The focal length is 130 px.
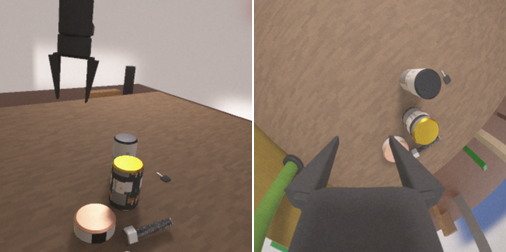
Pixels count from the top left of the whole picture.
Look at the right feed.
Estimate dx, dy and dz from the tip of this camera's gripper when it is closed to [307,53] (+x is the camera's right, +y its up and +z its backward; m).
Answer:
(-0.181, 0.228, -0.130)

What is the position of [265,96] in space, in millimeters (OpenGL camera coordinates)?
(-385, 102, -318)

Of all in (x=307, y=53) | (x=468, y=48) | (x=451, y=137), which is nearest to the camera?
(x=307, y=53)

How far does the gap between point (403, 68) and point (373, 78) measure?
0.306 ft

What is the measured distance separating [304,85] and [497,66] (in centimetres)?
74.9

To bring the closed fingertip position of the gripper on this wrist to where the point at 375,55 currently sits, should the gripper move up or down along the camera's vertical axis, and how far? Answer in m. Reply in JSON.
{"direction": "up", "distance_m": 0.210}

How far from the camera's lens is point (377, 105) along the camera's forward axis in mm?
381

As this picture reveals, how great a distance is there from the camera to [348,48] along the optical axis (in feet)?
1.015

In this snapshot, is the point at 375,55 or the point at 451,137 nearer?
the point at 375,55

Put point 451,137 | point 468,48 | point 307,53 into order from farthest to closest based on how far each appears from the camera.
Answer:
point 451,137
point 468,48
point 307,53

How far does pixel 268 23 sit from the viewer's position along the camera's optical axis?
0.221 metres

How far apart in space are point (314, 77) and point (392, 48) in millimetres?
238

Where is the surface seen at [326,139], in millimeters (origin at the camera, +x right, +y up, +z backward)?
(-174, -46, -405)

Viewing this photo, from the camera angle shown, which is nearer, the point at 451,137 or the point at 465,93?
the point at 465,93

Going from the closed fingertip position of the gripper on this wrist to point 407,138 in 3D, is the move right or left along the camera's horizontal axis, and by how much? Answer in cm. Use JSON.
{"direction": "right", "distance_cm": 11.3}

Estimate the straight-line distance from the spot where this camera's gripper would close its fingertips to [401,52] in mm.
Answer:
290

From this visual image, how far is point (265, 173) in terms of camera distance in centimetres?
34.0

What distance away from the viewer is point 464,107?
16.42 inches

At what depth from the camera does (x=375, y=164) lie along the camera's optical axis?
46.3 centimetres

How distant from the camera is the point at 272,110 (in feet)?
1.119

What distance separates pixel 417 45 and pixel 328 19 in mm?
268

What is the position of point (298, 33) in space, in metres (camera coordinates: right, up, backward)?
(-0.232, 0.276, -0.264)

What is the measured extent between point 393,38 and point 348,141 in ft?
1.124

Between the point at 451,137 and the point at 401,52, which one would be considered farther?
the point at 451,137

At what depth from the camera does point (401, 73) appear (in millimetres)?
352

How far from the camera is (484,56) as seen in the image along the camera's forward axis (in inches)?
13.67

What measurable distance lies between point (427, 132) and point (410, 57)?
0.708 feet
